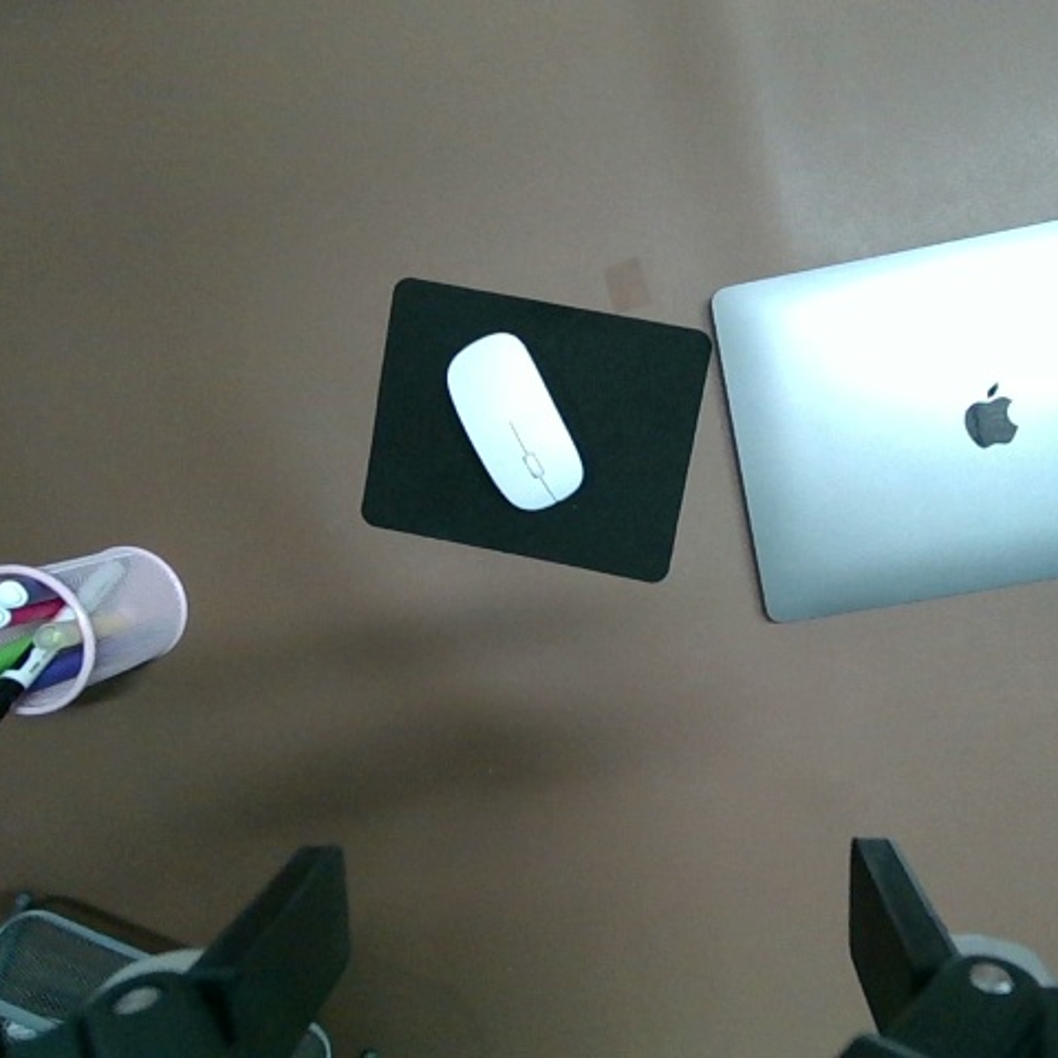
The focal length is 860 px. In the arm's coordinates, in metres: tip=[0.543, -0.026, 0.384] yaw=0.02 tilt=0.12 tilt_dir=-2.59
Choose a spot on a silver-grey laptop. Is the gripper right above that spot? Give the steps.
Silver-grey laptop: at (999, 408)
Going straight down, the gripper lands at: (704, 544)
Offset right in the picture ≈ 0.179 m
Offset up in the picture ≈ 0.082 m
Picture right, in the arm's axes = (cos(yaw), sin(yaw)) = (cos(0.02), sin(0.02)) = (1.000, 0.020)
Picture up, in the arm's axes = (-sin(yaw), cos(yaw)) = (-0.020, 1.000)
Move = offset right · picture right + offset up · picture up = 0.179 · (1.000, 0.020) + 0.082 · (-0.020, 1.000) = (0.177, 0.086) m
New position = tip + move = (0.543, -0.026) + (0.177, 0.086) = (0.720, 0.060) m
Length of the move = √(0.177² + 0.086²) = 0.197 m
Lined up (within 0.02 m)? 0.197 ≥ 0.02, so no
